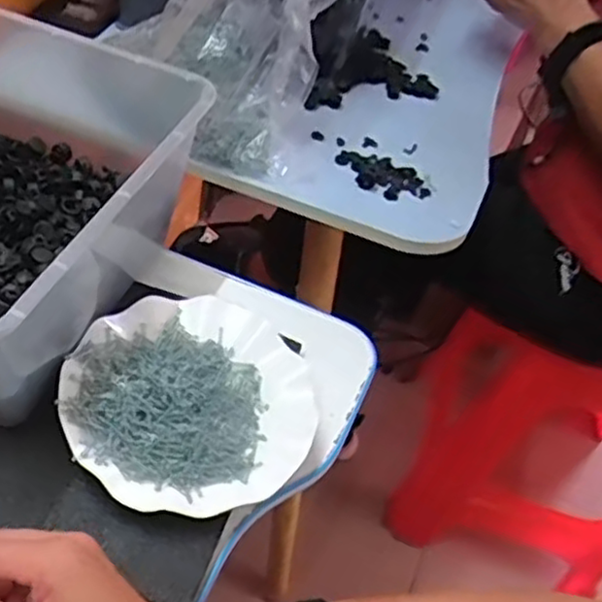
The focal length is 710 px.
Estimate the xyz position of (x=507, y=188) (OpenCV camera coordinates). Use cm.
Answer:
(21.4, -11.4, 82.7)

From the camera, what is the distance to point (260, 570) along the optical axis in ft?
3.59

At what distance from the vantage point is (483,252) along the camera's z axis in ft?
2.67

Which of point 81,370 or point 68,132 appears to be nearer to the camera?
point 81,370

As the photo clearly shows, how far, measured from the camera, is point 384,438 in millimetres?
1299

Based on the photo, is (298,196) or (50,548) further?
(298,196)

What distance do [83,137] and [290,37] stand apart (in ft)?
0.66

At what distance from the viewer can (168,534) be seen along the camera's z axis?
1.484 feet

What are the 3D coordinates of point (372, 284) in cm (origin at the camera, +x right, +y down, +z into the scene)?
(10.2, -1.9, 110.3)

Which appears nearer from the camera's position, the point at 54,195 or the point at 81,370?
the point at 81,370

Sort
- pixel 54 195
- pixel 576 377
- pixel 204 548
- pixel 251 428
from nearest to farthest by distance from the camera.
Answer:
pixel 204 548 < pixel 251 428 < pixel 54 195 < pixel 576 377

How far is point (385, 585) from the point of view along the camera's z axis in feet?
3.96

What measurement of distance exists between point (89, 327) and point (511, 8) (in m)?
0.55

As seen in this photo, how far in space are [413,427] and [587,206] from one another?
2.031ft

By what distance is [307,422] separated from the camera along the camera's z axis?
0.52m

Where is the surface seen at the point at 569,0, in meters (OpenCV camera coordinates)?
(0.245, -0.276, 0.765)

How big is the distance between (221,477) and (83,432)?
10.1 cm

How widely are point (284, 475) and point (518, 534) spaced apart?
76.5 centimetres

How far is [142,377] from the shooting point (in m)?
0.50

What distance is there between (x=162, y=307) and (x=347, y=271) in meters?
0.56

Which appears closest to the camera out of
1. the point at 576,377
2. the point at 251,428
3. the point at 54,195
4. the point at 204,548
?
the point at 204,548

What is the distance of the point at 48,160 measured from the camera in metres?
0.63

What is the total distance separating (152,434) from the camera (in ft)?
1.57
